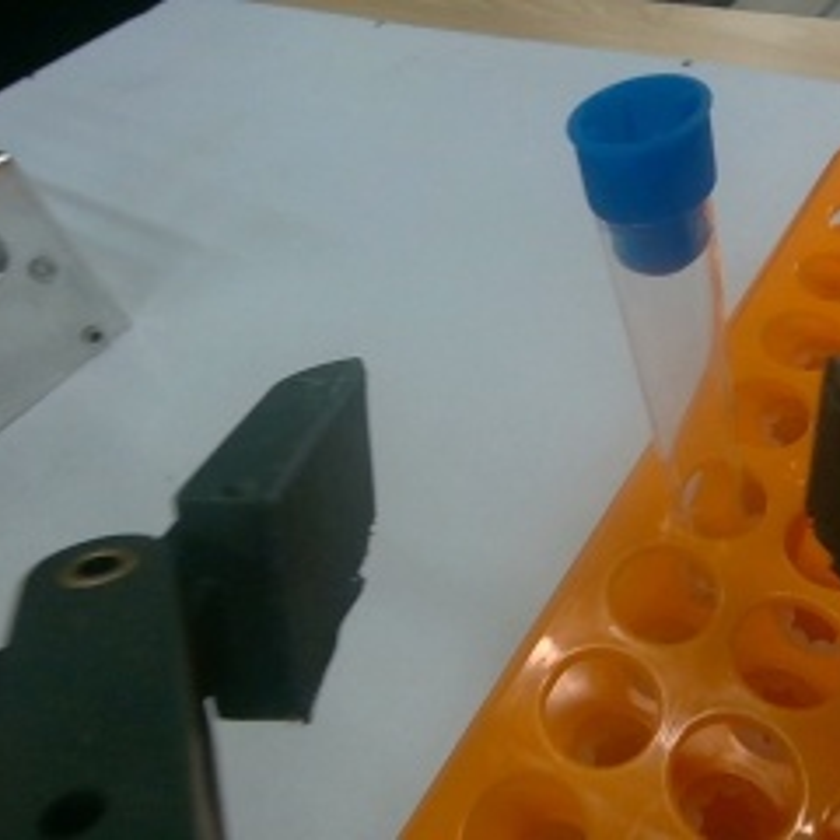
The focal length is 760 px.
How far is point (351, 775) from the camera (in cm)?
16.9
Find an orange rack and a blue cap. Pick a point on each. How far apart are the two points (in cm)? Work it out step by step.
Orange rack: at (705, 708), depth: about 11.8 cm
Blue cap: at (638, 127), depth: about 8.8 cm
Difference in the image plane: about 8.0 cm
Depth difference = 11.8 - 8.8 = 3.0 cm
Straight-line distance = sqrt(difference in the image plane^2 + depth difference^2) = sqrt(8.0^2 + 3.0^2) = 8.5 cm
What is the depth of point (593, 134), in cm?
8.7
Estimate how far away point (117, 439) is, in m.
0.252
